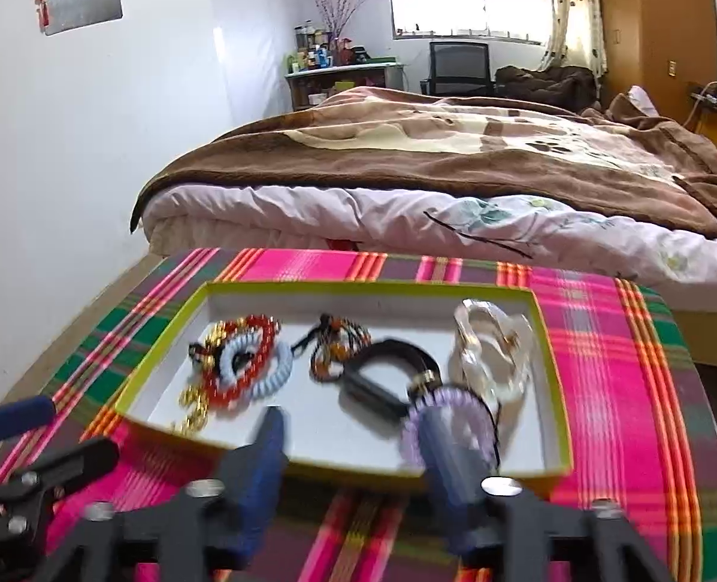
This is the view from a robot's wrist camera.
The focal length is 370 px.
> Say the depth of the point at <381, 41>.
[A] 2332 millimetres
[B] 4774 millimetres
[A] 2332 millimetres
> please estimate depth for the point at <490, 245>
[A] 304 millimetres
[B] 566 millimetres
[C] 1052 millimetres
[B] 566 millimetres
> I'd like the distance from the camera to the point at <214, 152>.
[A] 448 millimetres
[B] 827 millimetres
[B] 827 millimetres
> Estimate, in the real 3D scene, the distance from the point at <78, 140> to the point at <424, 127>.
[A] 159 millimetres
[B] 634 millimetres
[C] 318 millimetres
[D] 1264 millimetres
[D] 1264 millimetres
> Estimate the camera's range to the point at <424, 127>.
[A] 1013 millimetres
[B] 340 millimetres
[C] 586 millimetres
[A] 1013 millimetres
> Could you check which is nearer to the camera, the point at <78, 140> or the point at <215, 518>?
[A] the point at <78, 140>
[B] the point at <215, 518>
[B] the point at <215, 518>
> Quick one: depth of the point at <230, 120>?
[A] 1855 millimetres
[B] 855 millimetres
[A] 1855 millimetres
